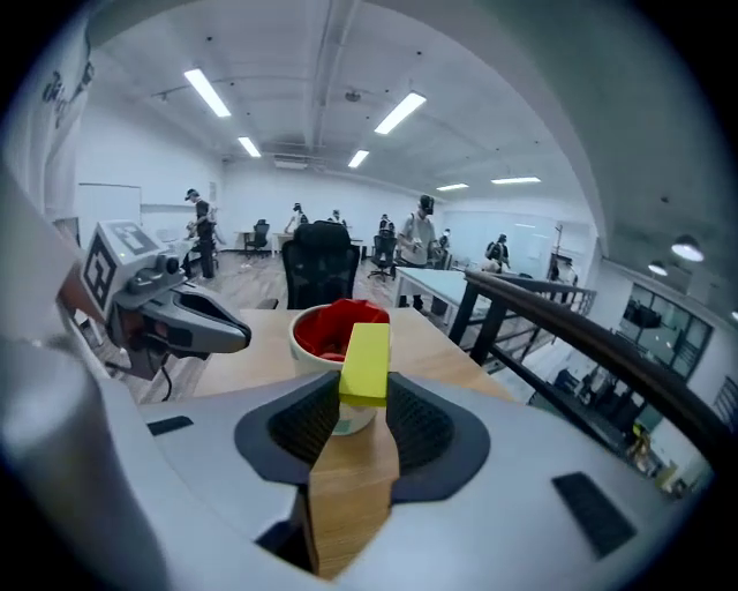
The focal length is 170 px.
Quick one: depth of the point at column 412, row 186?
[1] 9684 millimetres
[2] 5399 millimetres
2
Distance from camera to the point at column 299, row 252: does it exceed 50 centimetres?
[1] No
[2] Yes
2
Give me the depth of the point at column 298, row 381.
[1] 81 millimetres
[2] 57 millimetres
1
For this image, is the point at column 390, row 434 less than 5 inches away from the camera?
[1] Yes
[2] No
2
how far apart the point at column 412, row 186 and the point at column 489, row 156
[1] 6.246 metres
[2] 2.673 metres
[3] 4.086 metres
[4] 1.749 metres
2
